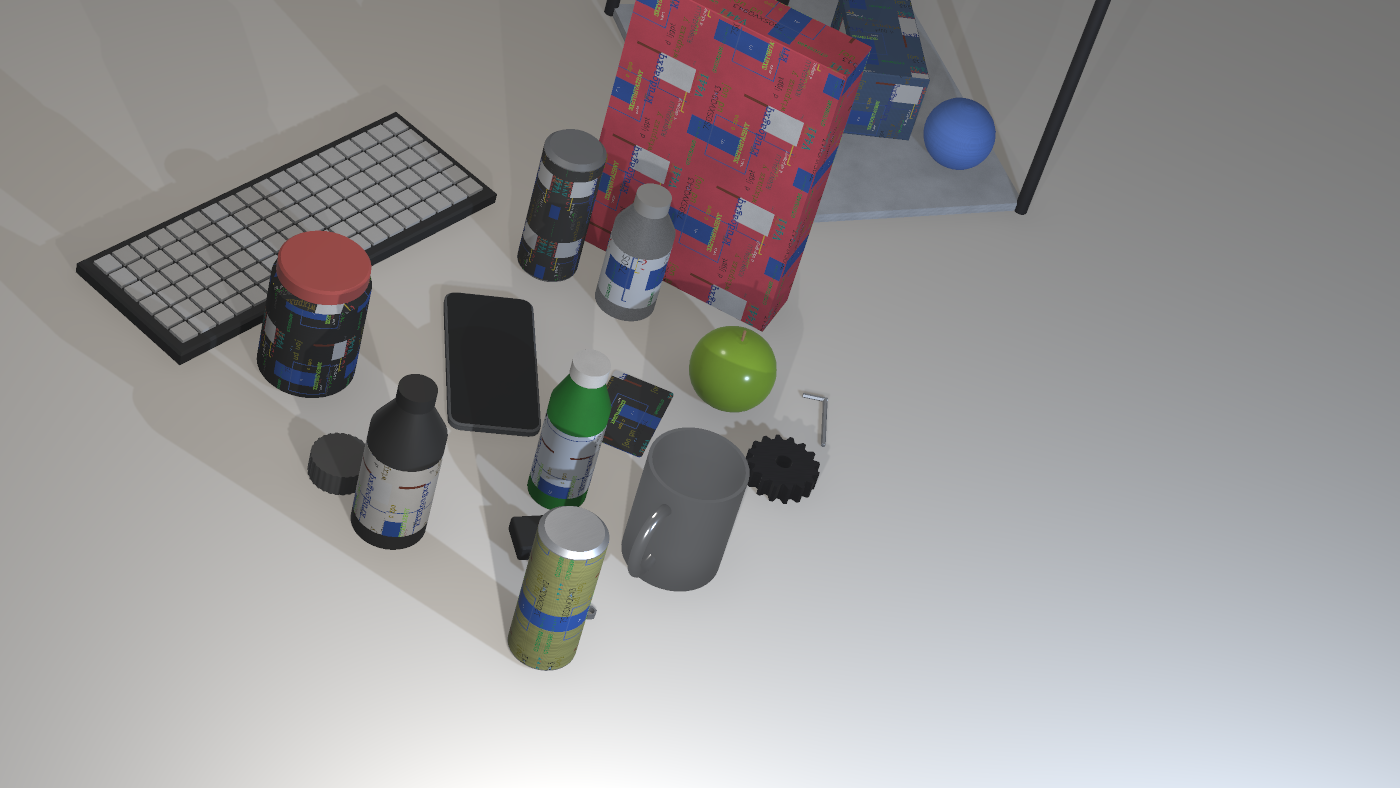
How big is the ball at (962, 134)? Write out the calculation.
Real size ≈ 6.6 cm
Opposite edges: (923, 134), (995, 134)
Size in pixels = 995 - 923 = 72 px
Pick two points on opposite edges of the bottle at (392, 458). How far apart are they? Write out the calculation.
Real size ≈ 5.8 cm
Opposite edges: (364, 452), (439, 470)
Size in pixels = √((439 - 364)² + (470 - 452)²) = 77 px
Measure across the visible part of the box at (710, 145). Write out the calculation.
Real size ≈ 19.5 cm
Opposite edges: (607, 111), (825, 184)
Size in pixels = √((825 - 607)² + (184 - 111)²) = 230 px
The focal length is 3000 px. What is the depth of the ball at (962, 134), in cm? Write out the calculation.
Depth = focal length · real size / size in pixels = 3000 · 6.6 / 72 = 275.0 cm
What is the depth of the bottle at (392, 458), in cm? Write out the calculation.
Depth = focal length · real size / size in pixels = 3000 · 5.8 / 77 = 226.0 cm
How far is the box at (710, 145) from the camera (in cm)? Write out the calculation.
Depth = focal length · real size / size in pixels = 3000 · 19.5 / 230 = 254.3 cm
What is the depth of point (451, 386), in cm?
244.4
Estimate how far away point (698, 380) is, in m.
2.476
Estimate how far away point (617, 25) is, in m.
2.849
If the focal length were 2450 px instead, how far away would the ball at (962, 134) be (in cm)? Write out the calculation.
Depth = focal length · real size / size in pixels = 2450 · 6.6 / 72 = 224.6 cm
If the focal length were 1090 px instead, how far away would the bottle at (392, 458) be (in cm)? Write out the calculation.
Depth = focal length · real size / size in pixels = 1090 · 5.8 / 77 = 82.1 cm
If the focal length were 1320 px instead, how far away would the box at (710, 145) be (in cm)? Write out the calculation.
Depth = focal length · real size / size in pixels = 1320 · 19.5 / 230 = 111.9 cm
